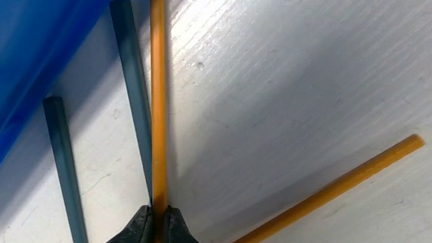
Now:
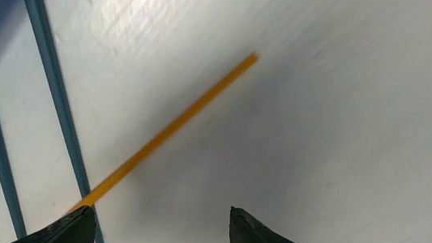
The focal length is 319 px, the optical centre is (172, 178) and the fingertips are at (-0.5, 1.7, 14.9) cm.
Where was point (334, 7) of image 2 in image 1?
out of view
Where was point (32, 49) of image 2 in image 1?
[125, 120]
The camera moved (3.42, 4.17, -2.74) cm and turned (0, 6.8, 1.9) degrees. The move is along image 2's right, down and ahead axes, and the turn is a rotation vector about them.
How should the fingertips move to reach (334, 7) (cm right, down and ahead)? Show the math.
Same point in image 1: out of view, so can't triangulate
Depth ~ 14.0 cm
Right of the camera = (x - centre x) * depth / focal length = (334 - 172) * 14.0 / 319 = 7.1 cm
Down from the camera = (y - centre y) * depth / focal length = (7 - 178) * 14.0 / 319 = -7.5 cm
Offset = (right, down, depth) - fingertips = (7.1, -7.5, 14.0) - (-0.5, 1.7, 14.9) = (7.6, -9.2, -0.9) cm
Would closing now pinch that exact spot? no
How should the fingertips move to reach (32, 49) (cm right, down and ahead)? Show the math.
Same point in image 1: (125, 120)
Lens distortion: small
Corrected for the turn = (125, 120) rotated by (0, -6.8, -1.9) degrees = (83, 121)
Disparity in y = 121 - 49 = 72 px
Pixels from centre = 121 - 178 = -57 px
Depth = (focal length * move down - pixels from centre * move ahead) / disparity = (319 * 4.17 - (-57) * (-2.74)) / 72 = (1330.23 - 156.18) / 72 = 1174.05 / 72 = 16.3 cm
Right of the camera = (x - centre x) * depth / focal length = (32 - 172) * 16.3 / 319 = -7.2 cm
Down from the camera = (y - centre y) * depth / focal length = (49 - 178) * 16.3 / 319 = -6.6 cm
Offset = (right, down, depth) - fingertips = (-7.2, -6.6, 16.3) - (-0.5, 1.7, 14.9) = (-6.7, -8.3, 1.4) cm
Would closing now pinch that exact spot? no
